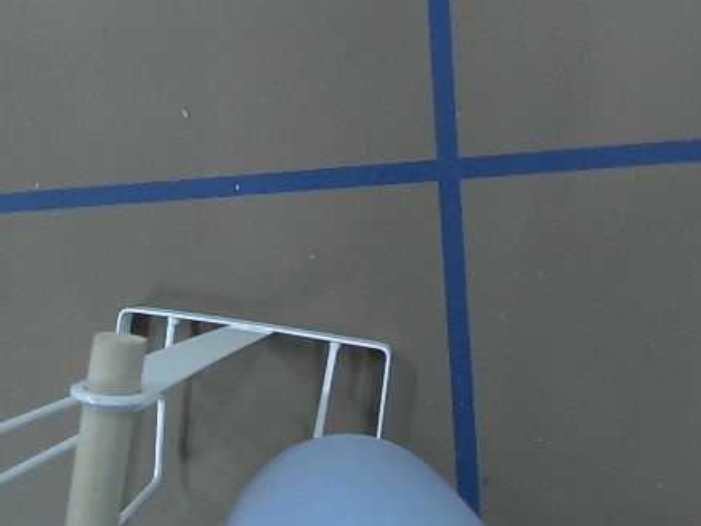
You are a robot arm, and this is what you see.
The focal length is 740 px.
How far do you reckon the tan rod seen at (100, 501) is from the spot at pixel (347, 486)? Roughly is fine.
6 cm
Tell me whether the tan rod seen at (100, 501) is closer to the camera than the spot at pixel (600, 130). True or false?
true
What's the camera depth reading for the spot at pixel (611, 138)? Roughly is fine.
34 cm
how far is the spot at pixel (637, 496) from the spot at pixel (230, 5) in real life
Roughly is fine.
30 cm
Any idea how far the spot at pixel (262, 154) is from the spot at pixel (600, 130)? Roughly is fine.
16 cm
Q: distance between the spot at pixel (688, 400) and the spot at pixel (611, 138)? Roughly is fine.
12 cm
what is the distance from camera to the spot at pixel (230, 5) minus the distance to the spot at pixel (347, 486)
Roughly is fine.
18 cm
How far is the spot at pixel (688, 400) from me, looking through this camera? Roughly is fine.
34 cm
